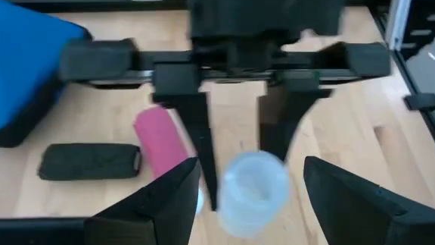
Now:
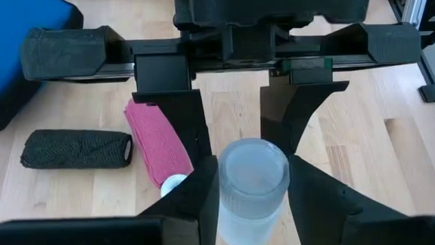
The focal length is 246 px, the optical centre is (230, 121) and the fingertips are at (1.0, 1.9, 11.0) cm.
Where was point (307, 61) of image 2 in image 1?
[298, 72]
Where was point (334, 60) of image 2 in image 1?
[320, 72]
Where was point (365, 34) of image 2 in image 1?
[346, 51]
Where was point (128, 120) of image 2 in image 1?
[136, 133]
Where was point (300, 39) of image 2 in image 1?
[291, 55]
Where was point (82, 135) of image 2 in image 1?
[95, 147]
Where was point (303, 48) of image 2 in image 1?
[295, 61]
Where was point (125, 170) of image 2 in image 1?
[134, 181]
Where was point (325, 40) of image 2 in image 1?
[313, 56]
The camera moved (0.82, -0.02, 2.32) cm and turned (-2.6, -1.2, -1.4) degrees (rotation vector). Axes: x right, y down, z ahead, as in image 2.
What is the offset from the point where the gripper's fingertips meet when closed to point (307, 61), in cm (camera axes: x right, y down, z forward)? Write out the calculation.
Match in image 1: (298, 72)
Lens distortion: small
Without the rotation = (298, 72) rotated by (2.6, 1.2, 1.4) degrees = (306, 62)
Disparity in x = 306 - 307 = -1 px, too small to triangulate
Depth ≈ 11.9 cm
Right of the camera = (x - centre x) * depth / focal length = (307 - 230) * 11.9 / 246 = 3.7 cm
Down from the camera = (y - centre y) * depth / focal length = (61 - 121) * 11.9 / 246 = -2.9 cm
Offset = (right, down, depth) - fingertips = (3.7, -2.9, 11.9) - (1.0, 1.9, 11.0) = (2.7, -4.8, 0.9) cm
Between the fingers? no
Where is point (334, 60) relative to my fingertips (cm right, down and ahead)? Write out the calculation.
Match in image 1: (320, 72)
Lens distortion: small
Without the rotation = (320, 72) rotated by (2.6, 1.2, 1.4) degrees = (328, 62)
Disparity in x = 328 - 334 = -6 px, too small to triangulate
Depth ≈ 12.2 cm
Right of the camera = (x - centre x) * depth / focal length = (334 - 230) * 12.2 / 246 = 5.2 cm
Down from the camera = (y - centre y) * depth / focal length = (60 - 121) * 12.2 / 246 = -3.0 cm
Offset = (right, down, depth) - fingertips = (5.2, -3.0, 12.2) - (1.0, 1.9, 11.0) = (4.2, -4.9, 1.2) cm
Between the fingers? no
